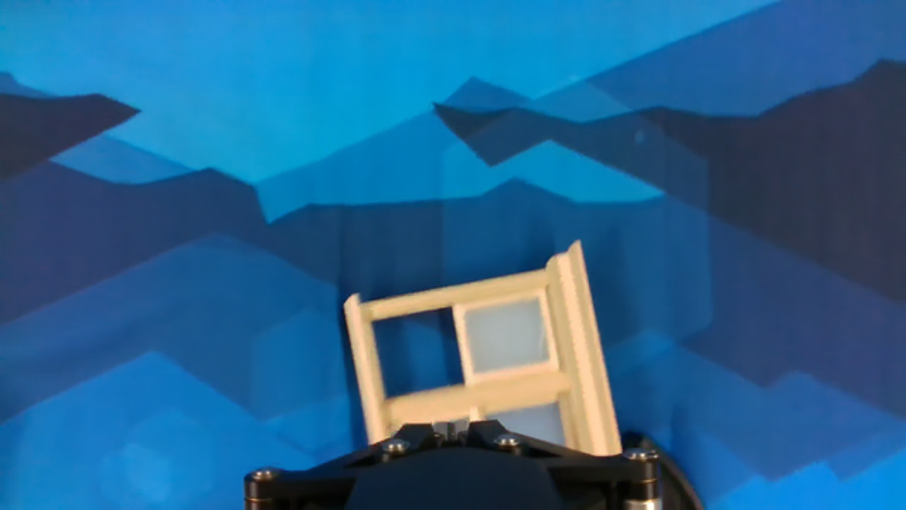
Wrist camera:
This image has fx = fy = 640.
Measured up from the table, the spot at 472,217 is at 0.0 inches.
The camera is 15.2 inches above the table.
